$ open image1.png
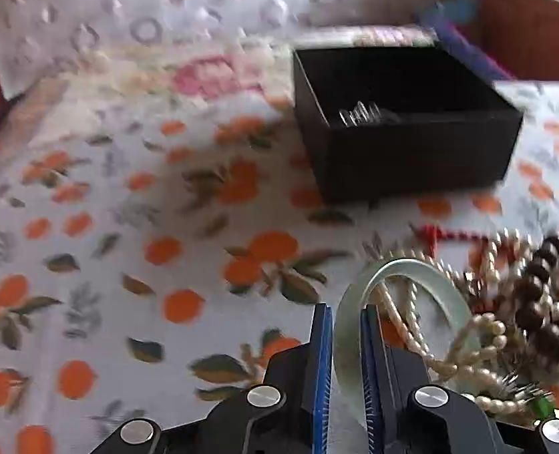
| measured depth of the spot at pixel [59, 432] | 0.149 m |
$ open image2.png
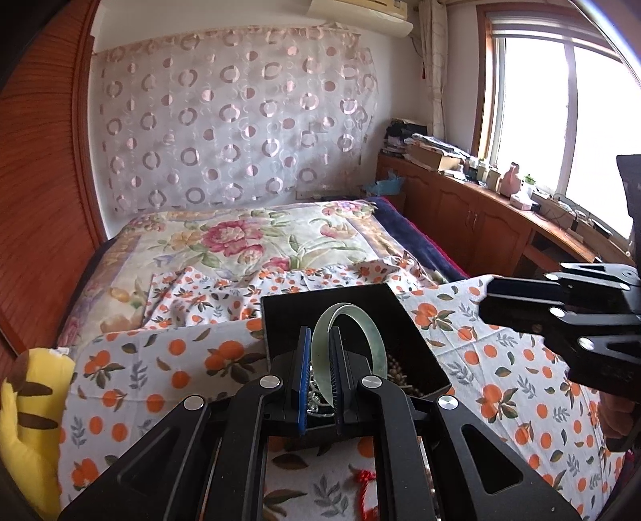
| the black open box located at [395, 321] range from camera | 0.226 m |
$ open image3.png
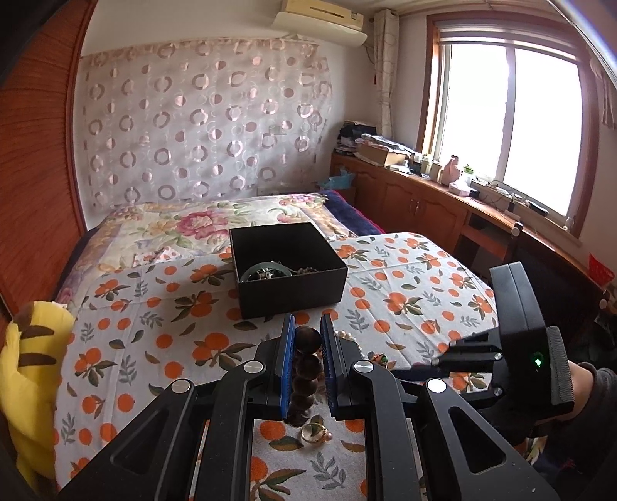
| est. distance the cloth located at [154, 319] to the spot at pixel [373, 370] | 0.269 m |
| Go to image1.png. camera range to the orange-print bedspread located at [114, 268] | 0.218 m |
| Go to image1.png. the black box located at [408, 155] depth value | 0.221 m |
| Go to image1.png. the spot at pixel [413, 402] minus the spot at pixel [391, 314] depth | -0.106 m |
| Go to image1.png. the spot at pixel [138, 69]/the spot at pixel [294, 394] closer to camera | the spot at pixel [294, 394] |
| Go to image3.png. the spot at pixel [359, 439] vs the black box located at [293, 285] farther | the black box located at [293, 285] |
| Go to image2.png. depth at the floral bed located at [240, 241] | 0.965 m |
